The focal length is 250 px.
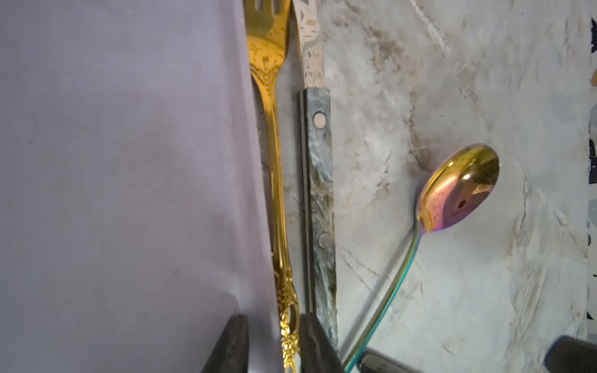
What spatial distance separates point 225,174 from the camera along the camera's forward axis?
8.8 cm

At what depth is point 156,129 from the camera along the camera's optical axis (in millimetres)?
76

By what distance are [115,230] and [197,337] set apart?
1.74 inches

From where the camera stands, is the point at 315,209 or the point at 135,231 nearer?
the point at 135,231

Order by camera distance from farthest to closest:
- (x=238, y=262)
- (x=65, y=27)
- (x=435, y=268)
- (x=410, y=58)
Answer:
1. (x=435, y=268)
2. (x=410, y=58)
3. (x=238, y=262)
4. (x=65, y=27)

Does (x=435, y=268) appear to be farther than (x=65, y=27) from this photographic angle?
Yes

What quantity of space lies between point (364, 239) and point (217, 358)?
0.269 ft

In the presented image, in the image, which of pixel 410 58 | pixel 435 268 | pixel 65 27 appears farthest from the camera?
pixel 435 268

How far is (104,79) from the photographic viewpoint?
68 mm

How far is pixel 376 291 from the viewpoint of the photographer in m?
0.135

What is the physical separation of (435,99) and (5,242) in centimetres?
19.0

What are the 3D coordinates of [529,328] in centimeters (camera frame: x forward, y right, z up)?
(23.5, 19.3, -11.2)

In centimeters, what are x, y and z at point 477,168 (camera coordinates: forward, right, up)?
(14.1, 9.2, 0.9)

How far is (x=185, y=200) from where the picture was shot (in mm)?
82

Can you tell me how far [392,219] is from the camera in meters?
0.139

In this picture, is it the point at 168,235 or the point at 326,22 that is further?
the point at 326,22

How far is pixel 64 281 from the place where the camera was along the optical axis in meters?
0.066

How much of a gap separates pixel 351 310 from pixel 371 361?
0.029m

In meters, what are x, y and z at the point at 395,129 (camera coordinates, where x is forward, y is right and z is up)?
(0.136, 0.049, 0.028)

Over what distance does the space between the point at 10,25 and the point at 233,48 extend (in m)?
0.058

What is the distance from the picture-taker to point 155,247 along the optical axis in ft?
0.255

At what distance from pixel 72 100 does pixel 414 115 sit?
0.149m

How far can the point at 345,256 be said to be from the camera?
123mm
